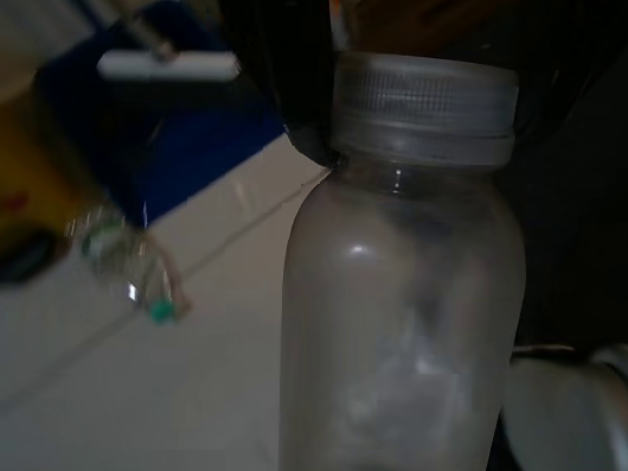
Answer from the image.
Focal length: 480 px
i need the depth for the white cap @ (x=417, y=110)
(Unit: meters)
The distance from the camera to the white cap @ (x=417, y=110) is 0.08 meters.
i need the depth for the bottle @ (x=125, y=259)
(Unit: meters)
The distance from the camera to the bottle @ (x=125, y=259) is 0.56 meters.
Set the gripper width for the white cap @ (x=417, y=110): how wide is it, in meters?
The true width of the white cap @ (x=417, y=110) is 0.02 meters.
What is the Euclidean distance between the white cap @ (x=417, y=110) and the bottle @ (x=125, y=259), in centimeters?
Going straight from the white cap @ (x=417, y=110) to the bottle @ (x=125, y=259) covers 57 centimeters.
